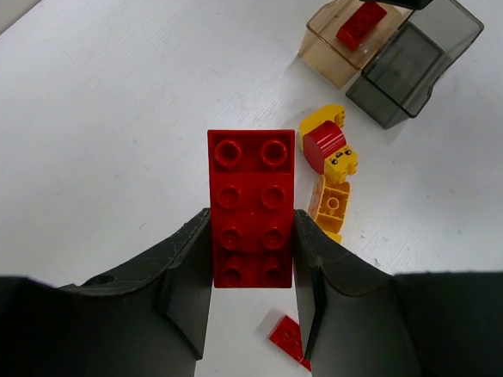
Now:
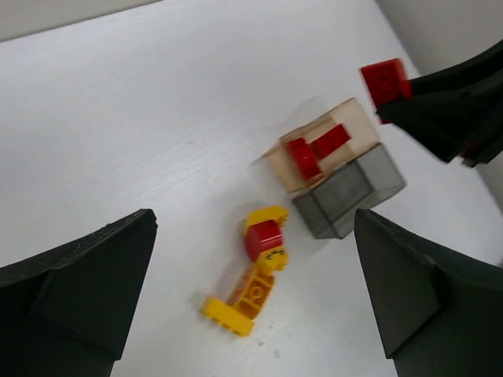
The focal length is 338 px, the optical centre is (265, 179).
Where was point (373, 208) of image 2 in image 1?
[445, 72]
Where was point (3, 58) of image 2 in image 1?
[6, 52]
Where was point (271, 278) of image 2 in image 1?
[345, 185]
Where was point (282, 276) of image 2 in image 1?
[357, 179]
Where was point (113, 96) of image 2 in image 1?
[120, 50]
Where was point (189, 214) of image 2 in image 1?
hidden
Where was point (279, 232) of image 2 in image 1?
[339, 132]
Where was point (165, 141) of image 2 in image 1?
[187, 78]
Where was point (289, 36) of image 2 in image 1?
out of view
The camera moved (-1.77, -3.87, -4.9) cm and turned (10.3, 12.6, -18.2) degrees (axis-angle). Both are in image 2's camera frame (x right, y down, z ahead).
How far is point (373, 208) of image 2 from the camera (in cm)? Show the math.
Match in image 1: (445, 72)
Lens distortion: small
Without the rotation = (445, 72) rotated by (-10.3, -12.6, 18.2) degrees = (368, 185)
Shift in y = 185 - 208 = -23 px
Pixels from centre = 185 - 179 = 6 px
Depth = (focal length × move down - pixels from centre × move ahead) / shift = (338 × (-3.87) - 6 × (-4.9)) / (-23) = (-1308.06 - (-29.4)) / (-23) = -1278.66 / (-23) = 55.6 cm
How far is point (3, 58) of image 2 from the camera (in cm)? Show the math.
Match in image 1: (6, 52)
Lens distortion: small
Without the rotation = (6, 52) rotated by (-10.3, -12.6, 18.2) degrees = (-53, 5)
Shift in x = -53 - 3 = -56 px
Pixels from centre = -53 - 265 = -318 px
Depth = (focal length × move right - pixels from centre × move ahead) / shift = (338 × (-1.77) - (-318) × (-4.9)) / (-56) = (-598.26 - 1558.2) / (-56) = -2156.46 / (-56) = 38.5 cm
